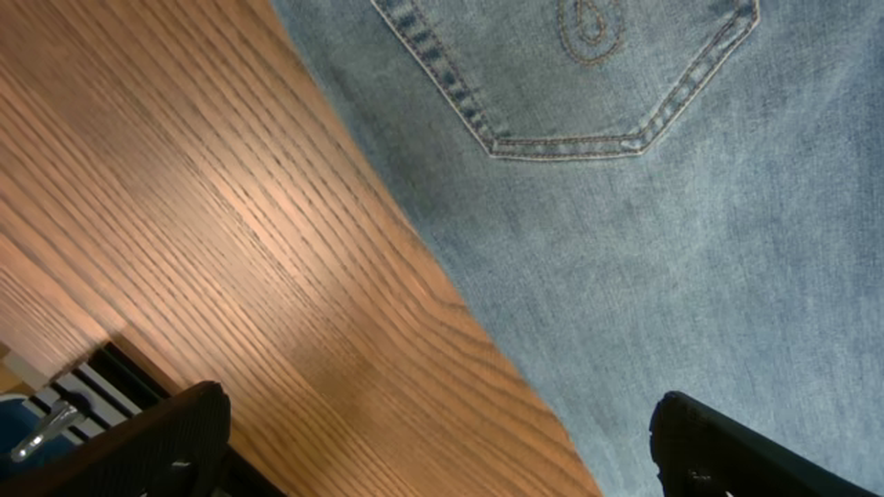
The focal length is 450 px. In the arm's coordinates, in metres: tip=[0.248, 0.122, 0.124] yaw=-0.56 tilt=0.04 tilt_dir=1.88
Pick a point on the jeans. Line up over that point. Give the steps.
Jeans: pixel (625, 147)
Where the gripper would land: (450, 203)
Offset right in the image ≈ 0.078 m
Offset up in the image ≈ 0.030 m
Image right, in the arm's axes = (cos(yaw), sin(yaw)) = (cos(-0.56), sin(-0.56)) = (0.847, -0.531)
Image up, in the arm's axes = (-sin(yaw), cos(yaw)) = (0.531, 0.847)
Move = offset right * image right + offset up * image up = 0.078 * (0.847, -0.531) + 0.030 * (0.531, 0.847) = (0.082, -0.016) m
Goal = tip + move = (0.248, 0.122) + (0.082, -0.016) = (0.330, 0.106) m
Distance to move = sqrt(0.082^2 + (-0.016)^2) = 0.084 m
Lined up already (within 0.02 m)? 0.084 >= 0.02, so no
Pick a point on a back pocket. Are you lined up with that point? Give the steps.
Back pocket: pixel (569, 76)
Where the gripper would land: (450, 203)
Offset right in the image ≈ 0.049 m
Offset up in the image ≈ 0.059 m
Image right, in the arm's axes = (cos(yaw), sin(yaw)) = (cos(-0.56), sin(-0.56)) = (0.847, -0.531)
Image up, in the arm's axes = (-sin(yaw), cos(yaw)) = (0.531, 0.847)
Move = offset right * image right + offset up * image up = 0.049 * (0.847, -0.531) + 0.059 * (0.531, 0.847) = (0.073, 0.024) m
Goal = tip + move = (0.248, 0.122) + (0.073, 0.024) = (0.321, 0.146) m
Distance to move = sqrt(0.073^2 + 0.024^2) = 0.077 m
Lined up (within 0.02 m)? 0.077 >= 0.02, so no
